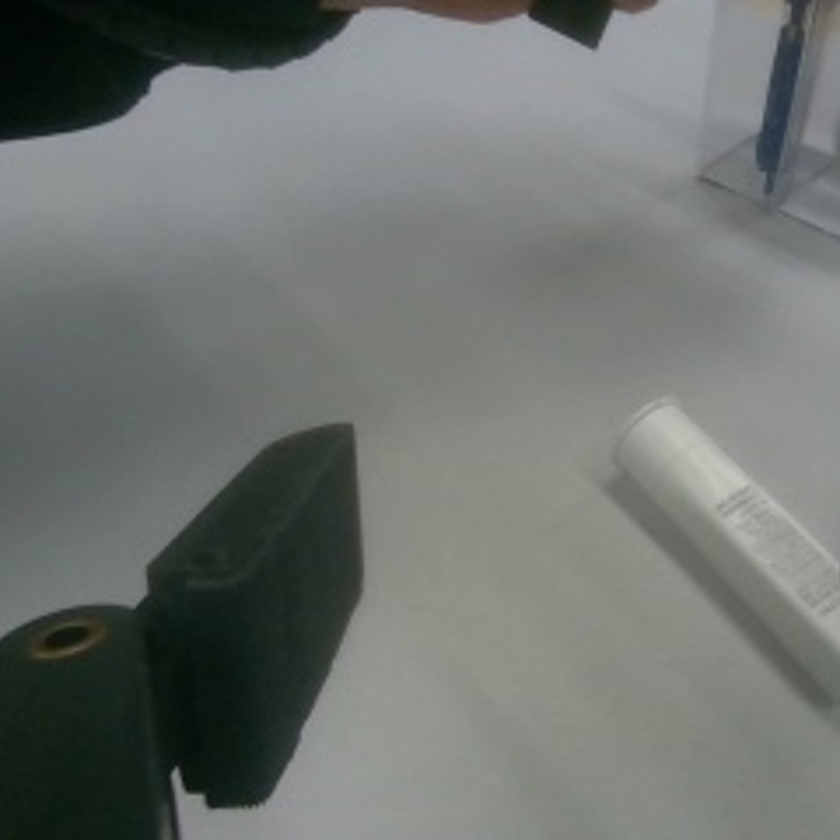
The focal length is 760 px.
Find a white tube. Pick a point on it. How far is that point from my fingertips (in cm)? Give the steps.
Where the fingertips would meet: pixel (594, 464), depth ≈ 11.2 cm
White tube: pixel (778, 568), depth ≈ 18.7 cm
Ahead = object depth - fingertip depth = 18.7 - 11.2 = 7.5 cm
Right of the fingertips ≈ 5.1 cm
Down from the fingertips ≈ 3.0 cm
Straight-line distance = sqrt(ahead^2 + right^2 + down^2) = sqrt(7.5^2 + 5.1^2 + 3.0^2) = 9.6 cm
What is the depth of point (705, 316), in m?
0.281
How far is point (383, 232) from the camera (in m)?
0.322
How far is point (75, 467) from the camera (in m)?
0.242
